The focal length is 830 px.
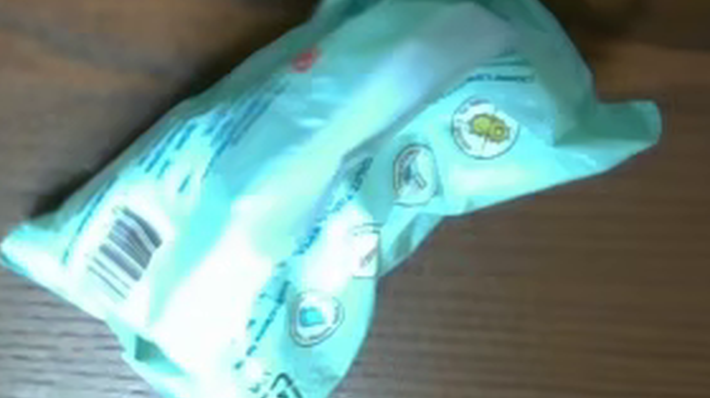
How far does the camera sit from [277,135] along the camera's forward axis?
0.151 metres

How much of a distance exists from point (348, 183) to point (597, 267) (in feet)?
0.251

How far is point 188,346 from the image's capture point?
16.5 centimetres

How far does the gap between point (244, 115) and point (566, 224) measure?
8.7 cm

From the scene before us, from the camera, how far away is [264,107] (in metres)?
0.152

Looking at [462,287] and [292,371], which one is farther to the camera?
[462,287]

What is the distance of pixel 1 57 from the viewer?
184mm

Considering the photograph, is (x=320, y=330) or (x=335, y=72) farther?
(x=320, y=330)

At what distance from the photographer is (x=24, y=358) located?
7.84 inches

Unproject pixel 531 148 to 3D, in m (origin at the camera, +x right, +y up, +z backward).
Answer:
(0.031, 0.009, -0.159)

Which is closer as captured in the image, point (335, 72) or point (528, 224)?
point (335, 72)

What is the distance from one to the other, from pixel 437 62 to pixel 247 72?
39 millimetres

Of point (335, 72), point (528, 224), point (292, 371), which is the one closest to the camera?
point (335, 72)

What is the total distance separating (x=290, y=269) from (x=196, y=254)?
0.019m

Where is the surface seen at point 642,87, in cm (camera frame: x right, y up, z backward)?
(6.2, 2.4, -19.6)

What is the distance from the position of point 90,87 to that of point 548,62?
10.1 centimetres

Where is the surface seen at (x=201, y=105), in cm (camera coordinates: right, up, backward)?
(-3.1, 1.9, -16.5)

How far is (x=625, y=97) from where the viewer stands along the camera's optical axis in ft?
0.643

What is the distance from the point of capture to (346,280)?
0.169m

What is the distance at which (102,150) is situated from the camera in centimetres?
19.0

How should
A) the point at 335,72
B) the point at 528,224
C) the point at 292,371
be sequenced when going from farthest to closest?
the point at 528,224, the point at 292,371, the point at 335,72

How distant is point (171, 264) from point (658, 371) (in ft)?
0.401

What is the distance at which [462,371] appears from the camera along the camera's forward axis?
207 mm
